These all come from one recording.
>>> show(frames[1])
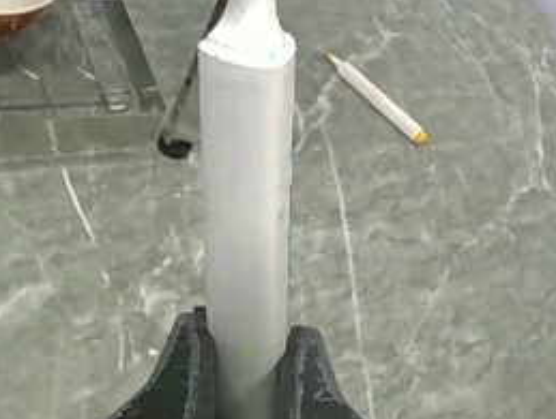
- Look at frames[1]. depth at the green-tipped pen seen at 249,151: 11.0 centimetres.
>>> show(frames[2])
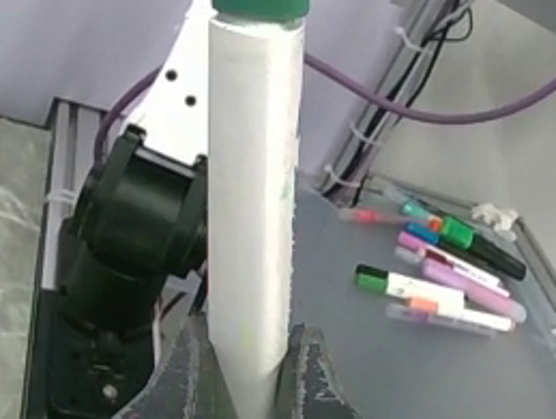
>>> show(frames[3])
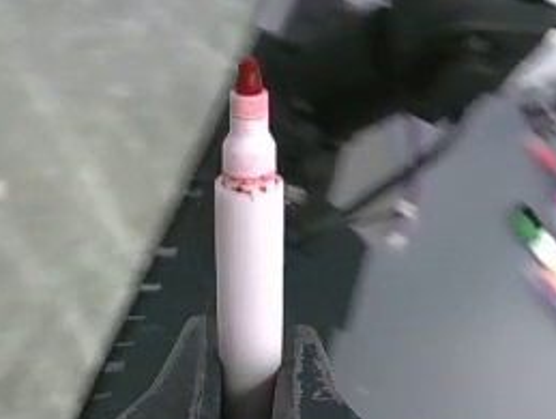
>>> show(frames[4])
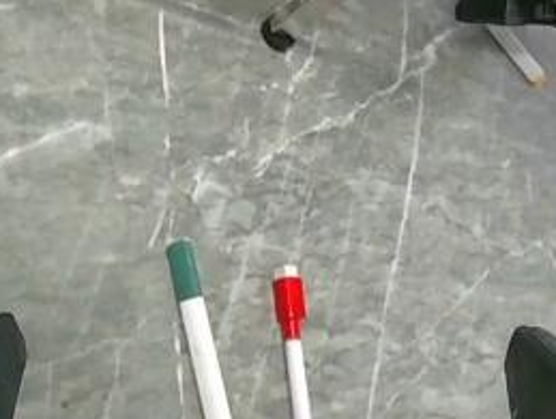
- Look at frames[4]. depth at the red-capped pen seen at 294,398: 44.4 centimetres.
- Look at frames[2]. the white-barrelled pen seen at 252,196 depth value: 11.2 centimetres.
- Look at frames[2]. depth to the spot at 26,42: 78.3 centimetres.
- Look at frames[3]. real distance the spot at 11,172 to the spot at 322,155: 20.0 centimetres.
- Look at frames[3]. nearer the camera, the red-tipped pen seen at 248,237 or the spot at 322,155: The red-tipped pen seen at 248,237.
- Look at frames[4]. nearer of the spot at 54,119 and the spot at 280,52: The spot at 54,119.
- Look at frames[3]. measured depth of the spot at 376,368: 46.9 centimetres.
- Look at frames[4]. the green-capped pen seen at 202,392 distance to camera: 41.1 centimetres.
